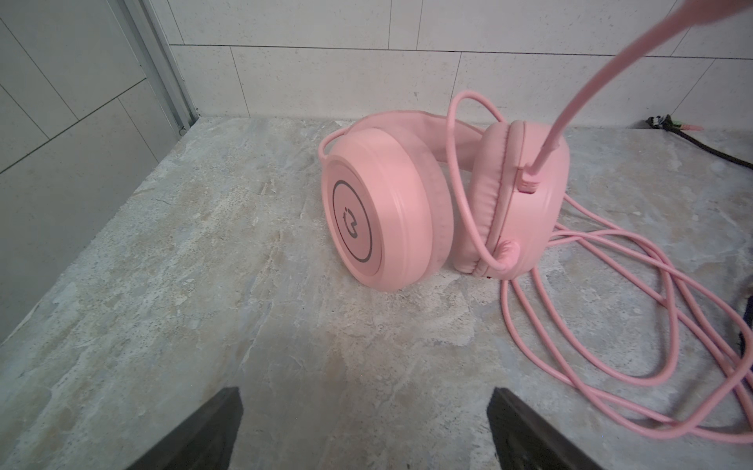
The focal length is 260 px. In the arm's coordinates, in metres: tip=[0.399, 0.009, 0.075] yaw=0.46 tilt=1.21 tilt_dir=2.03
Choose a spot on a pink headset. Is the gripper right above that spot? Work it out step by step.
Pink headset: at (385, 191)
Going straight down, the gripper lands at: (360, 440)
Error right in the picture ≈ 0.014 m
Error up in the picture ≈ 0.091 m
Picture right, in the arm's axes = (cos(yaw), sin(yaw)) = (cos(0.46), sin(0.46)) = (0.896, 0.444)
Picture up, in the arm's axes = (-sin(yaw), cos(yaw)) = (-0.444, 0.896)
Move = error right × picture right + error up × picture up = 0.014 × (0.896, 0.444) + 0.091 × (-0.444, 0.896) = (-0.028, 0.088) m
New position = tip + move = (0.399, 0.009) + (-0.028, 0.088) = (0.371, 0.097) m
Length of the move = √((-0.028)² + 0.088²) = 0.092 m
Lined up (within 0.02 m)? 0.092 ≥ 0.02, so no
